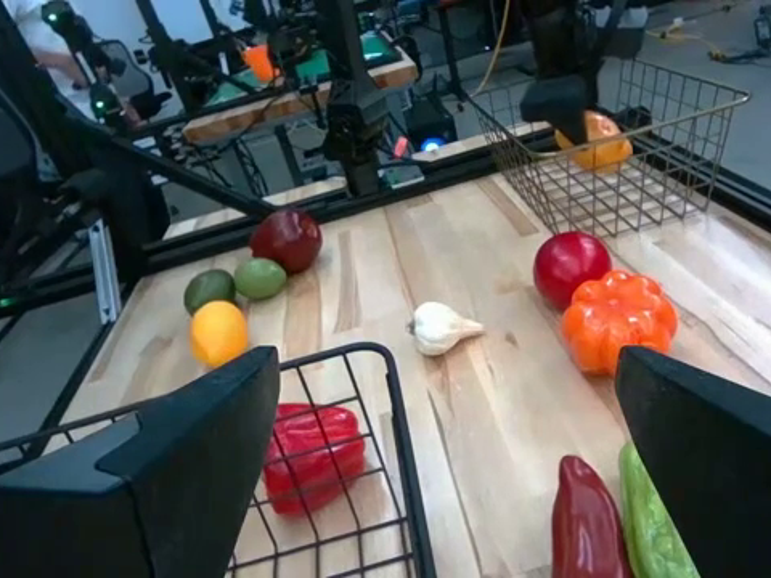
Is the gripper going to be short of the garlic even after moving 20 centimetres in the direction it points?
Yes

Is the gripper going to be short of the red chili at pixel (x=601, y=546) even after moving 6 centimetres in the direction it points?
Yes

Do I correct left or right to get aligned with the red chili at pixel (x=601, y=546)?
right

